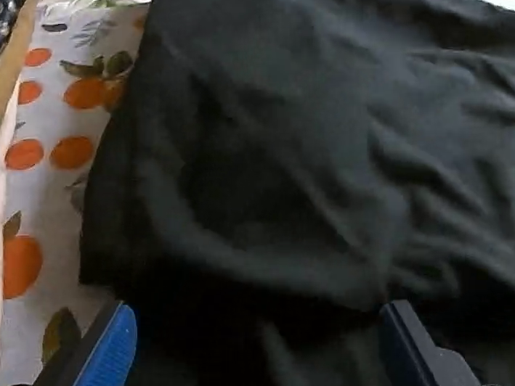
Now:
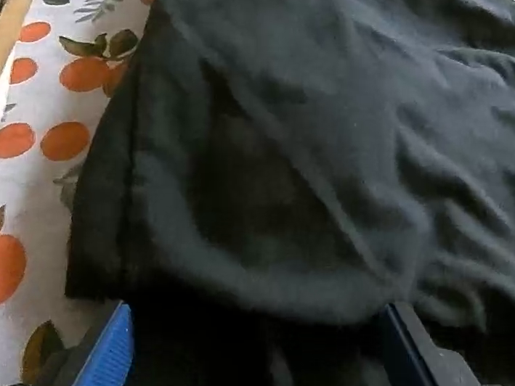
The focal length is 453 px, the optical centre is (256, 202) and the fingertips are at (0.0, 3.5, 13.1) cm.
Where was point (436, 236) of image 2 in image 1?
[410, 218]
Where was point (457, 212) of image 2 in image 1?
[430, 196]
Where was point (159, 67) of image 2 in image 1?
[153, 84]
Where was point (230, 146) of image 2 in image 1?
[220, 149]
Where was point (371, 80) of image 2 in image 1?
[345, 84]
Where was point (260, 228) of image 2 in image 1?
[248, 217]
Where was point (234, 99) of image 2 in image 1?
[221, 108]
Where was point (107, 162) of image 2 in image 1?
[111, 169]
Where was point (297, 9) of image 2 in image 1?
[275, 25]
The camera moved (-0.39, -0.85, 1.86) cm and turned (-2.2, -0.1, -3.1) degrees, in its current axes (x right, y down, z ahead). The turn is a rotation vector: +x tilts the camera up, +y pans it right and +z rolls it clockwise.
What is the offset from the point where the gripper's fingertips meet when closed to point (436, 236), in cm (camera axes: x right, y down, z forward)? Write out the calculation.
Match in image 1: (410, 218)
Lens distortion: too large to triangulate
Depth by eye ≈ 13.8 cm
Right of the camera ≈ 5.8 cm
Down from the camera ≈ 1.1 cm
Offset = (right, down, depth) − fingertips = (5.8, 1.1, 13.8) − (0.0, 3.5, 13.1) = (5.8, -2.4, 0.7) cm
Between the fingers? no
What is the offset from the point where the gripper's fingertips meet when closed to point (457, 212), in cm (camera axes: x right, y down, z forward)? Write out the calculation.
Match in image 1: (430, 196)
Lens distortion: too large to triangulate
Depth by eye ≈ 14.4 cm
Right of the camera ≈ 6.9 cm
Down from the camera ≈ 0.3 cm
Offset = (right, down, depth) − fingertips = (6.9, 0.3, 14.4) − (0.0, 3.5, 13.1) = (6.9, -3.2, 1.3) cm
Between the fingers? no
